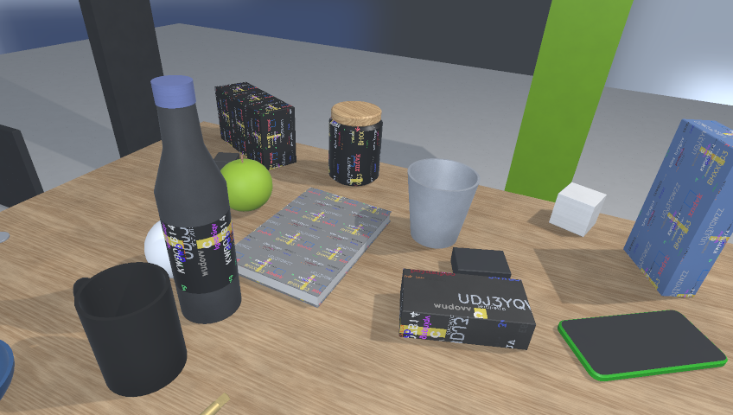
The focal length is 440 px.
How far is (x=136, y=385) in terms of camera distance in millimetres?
352

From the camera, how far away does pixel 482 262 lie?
502 millimetres

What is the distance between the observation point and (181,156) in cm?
34.9

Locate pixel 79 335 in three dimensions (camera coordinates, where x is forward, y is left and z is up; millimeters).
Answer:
(410, 270, -120)

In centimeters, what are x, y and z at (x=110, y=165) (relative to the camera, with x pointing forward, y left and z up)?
(70.0, 41.2, 6.7)

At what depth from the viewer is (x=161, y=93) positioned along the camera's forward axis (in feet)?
1.065

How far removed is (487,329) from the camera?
0.412 m

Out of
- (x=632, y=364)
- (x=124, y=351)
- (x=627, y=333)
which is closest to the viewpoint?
(x=124, y=351)

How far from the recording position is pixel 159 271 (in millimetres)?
364

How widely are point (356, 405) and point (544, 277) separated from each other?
282 mm

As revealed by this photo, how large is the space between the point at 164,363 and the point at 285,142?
0.426m

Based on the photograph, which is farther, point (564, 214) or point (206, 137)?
point (206, 137)

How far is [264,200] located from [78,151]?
7.953 feet

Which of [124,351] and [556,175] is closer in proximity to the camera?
[124,351]

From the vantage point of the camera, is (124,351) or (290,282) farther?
(290,282)

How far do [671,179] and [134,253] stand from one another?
0.627m

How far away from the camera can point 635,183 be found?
2.504m

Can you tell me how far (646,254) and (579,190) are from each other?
0.393 ft

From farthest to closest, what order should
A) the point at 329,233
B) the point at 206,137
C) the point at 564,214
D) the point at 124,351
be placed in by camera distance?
1. the point at 206,137
2. the point at 564,214
3. the point at 329,233
4. the point at 124,351

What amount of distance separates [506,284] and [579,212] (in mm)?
212

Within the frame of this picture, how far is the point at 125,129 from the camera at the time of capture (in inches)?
80.53

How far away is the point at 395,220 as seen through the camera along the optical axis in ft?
1.988

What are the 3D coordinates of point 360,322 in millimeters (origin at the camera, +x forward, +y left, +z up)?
(442, 6, -116)
